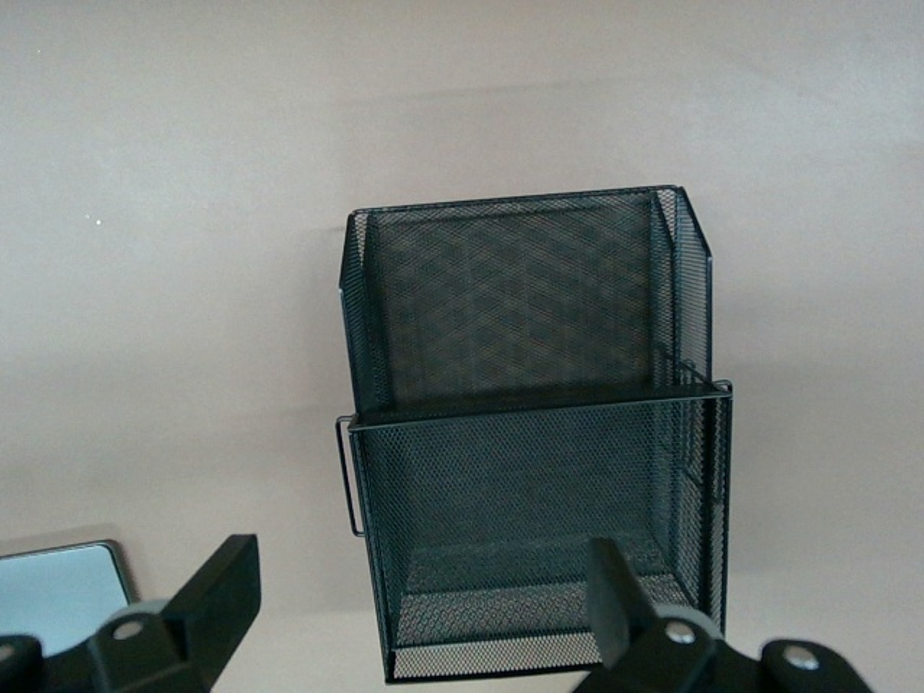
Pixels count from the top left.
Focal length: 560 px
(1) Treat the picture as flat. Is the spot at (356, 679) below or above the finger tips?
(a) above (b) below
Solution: b
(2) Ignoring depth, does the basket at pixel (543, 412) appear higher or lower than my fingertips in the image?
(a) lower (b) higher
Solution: b
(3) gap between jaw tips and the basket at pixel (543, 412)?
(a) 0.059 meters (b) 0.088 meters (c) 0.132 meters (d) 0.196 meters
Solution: d
